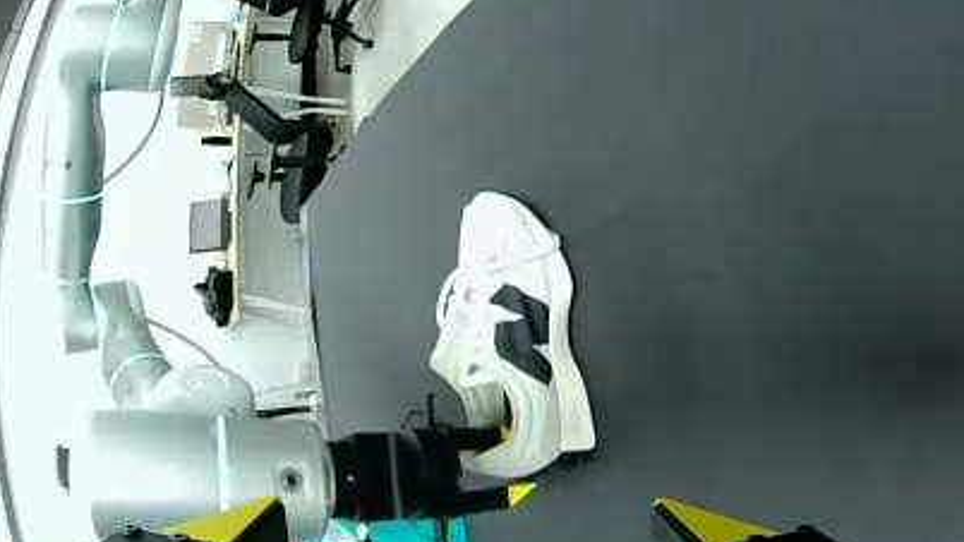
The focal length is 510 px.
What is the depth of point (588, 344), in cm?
46.9
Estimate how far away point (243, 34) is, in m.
2.97
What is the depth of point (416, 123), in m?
0.74
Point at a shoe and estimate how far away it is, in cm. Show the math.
Pixel: (504, 305)
Edge pixels: (482, 195), (524, 475)
Size in pixels = √((524 - 482)² + (475 - 195)²) = 283 px
Real size ≈ 27.9 cm
Depth = focal length · real size / size in pixels = 510 · 27.9 / 283 = 50.3 cm
